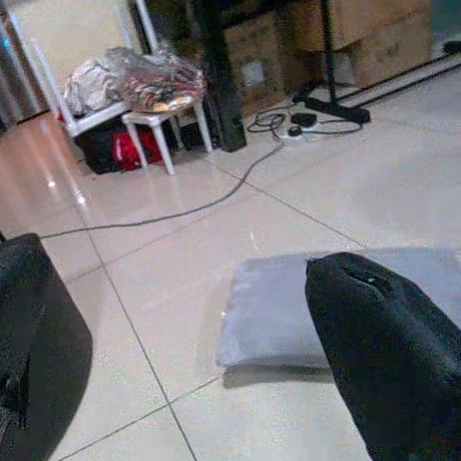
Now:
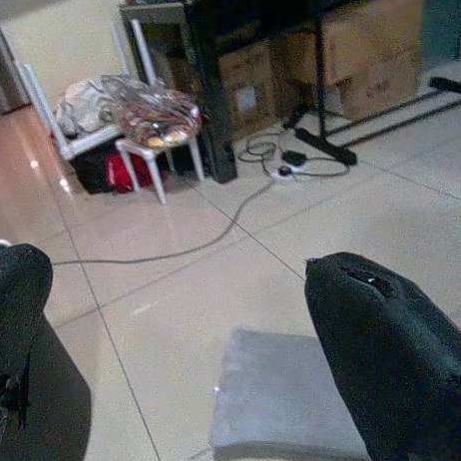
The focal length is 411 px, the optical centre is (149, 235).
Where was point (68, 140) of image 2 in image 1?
[75, 119]
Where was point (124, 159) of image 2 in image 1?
[131, 135]
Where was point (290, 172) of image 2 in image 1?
[300, 132]
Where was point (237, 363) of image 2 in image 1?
[245, 282]
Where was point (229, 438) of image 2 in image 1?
[238, 353]
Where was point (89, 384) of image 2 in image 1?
[91, 329]
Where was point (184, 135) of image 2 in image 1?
[190, 99]
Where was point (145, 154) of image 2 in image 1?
[151, 121]
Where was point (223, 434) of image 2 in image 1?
[231, 350]
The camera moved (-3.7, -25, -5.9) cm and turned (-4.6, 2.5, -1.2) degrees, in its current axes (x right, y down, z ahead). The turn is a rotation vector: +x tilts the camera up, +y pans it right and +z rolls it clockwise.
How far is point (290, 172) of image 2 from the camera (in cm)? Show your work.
Match in image 1: (300, 132)
Lens distortion: small
Corrected for the turn = (300, 132) rotated by (4.6, -2.5, 1.2) degrees = (286, 101)
Shift in y = 101 - 172 = -71 px
Pixels from centre = 101 - 235 = -134 px
Depth = (focal length × move down - pixels from centre × move ahead) / shift = (411 × (-25) - (-134) × (-5.9)) / (-71) = (-10275 - 790.6) / (-71) = -11065.6 / (-71) = 155.9 cm
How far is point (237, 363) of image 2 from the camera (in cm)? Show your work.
Match in image 1: (245, 282)
Lens distortion: small
Corrected for the turn = (245, 282) rotated by (4.6, -2.5, 1.2) degrees = (225, 250)
Shift in y = 250 - 363 = -113 px
Pixels from centre = 250 - 235 = 15 px
Depth = (focal length × move down - pixels from centre × move ahead) / shift = (411 × (-25) - 15 × (-5.9)) / (-113) = (-10275 - (-88.5)) / (-113) = -10186.5 / (-113) = 90.1 cm
